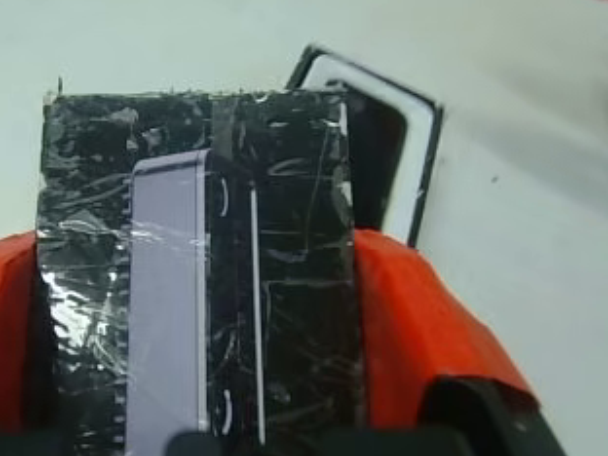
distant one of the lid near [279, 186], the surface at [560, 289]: The surface at [560, 289]
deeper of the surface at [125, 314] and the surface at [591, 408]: The surface at [591, 408]
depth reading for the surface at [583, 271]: 0.214 metres
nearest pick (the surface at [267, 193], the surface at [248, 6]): The surface at [267, 193]
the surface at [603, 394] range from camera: 0.182 metres
